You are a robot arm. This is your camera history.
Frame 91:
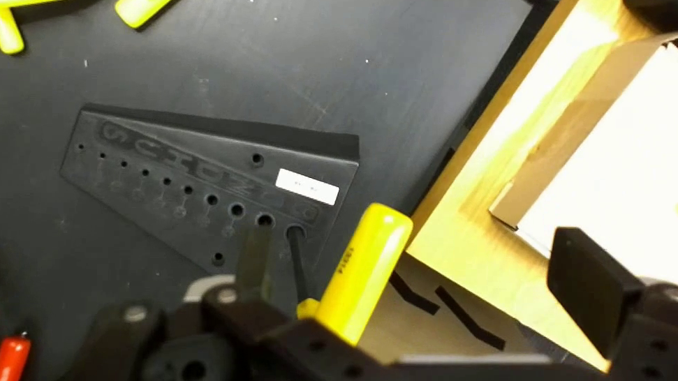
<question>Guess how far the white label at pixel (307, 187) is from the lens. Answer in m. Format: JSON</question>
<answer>{"answer_m": 0.354}</answer>
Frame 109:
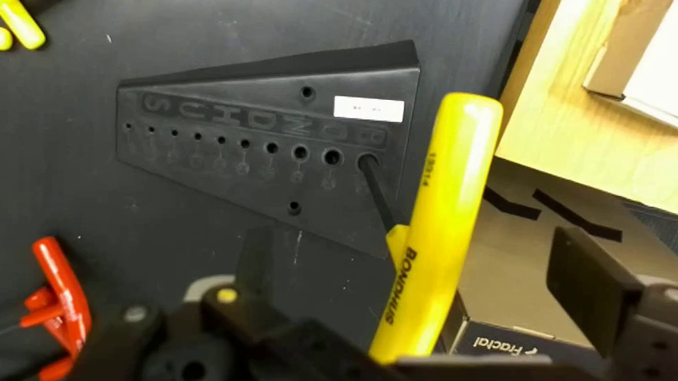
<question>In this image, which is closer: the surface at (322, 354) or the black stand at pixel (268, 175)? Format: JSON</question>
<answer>{"answer": "surface at (322, 354)"}</answer>
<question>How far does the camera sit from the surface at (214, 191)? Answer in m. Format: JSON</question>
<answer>{"answer_m": 0.346}</answer>
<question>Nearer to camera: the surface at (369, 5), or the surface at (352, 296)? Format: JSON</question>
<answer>{"answer": "surface at (369, 5)"}</answer>
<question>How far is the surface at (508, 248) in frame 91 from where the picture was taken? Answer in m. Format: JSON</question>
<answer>{"answer_m": 0.408}</answer>
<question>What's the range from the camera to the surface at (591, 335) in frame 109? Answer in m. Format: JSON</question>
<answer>{"answer_m": 0.140}</answer>
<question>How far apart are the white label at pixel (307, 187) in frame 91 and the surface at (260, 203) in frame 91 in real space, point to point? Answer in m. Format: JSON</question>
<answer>{"answer_m": 0.035}</answer>
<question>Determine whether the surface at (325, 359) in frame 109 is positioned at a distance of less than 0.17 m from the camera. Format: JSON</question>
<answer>{"answer": true}</answer>
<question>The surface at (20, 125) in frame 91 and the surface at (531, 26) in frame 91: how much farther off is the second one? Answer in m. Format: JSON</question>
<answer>{"answer_m": 0.058}</answer>
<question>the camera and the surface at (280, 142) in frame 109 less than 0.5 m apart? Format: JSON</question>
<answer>{"answer": true}</answer>
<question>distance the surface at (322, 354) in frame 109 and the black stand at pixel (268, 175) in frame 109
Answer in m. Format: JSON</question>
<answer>{"answer_m": 0.255}</answer>
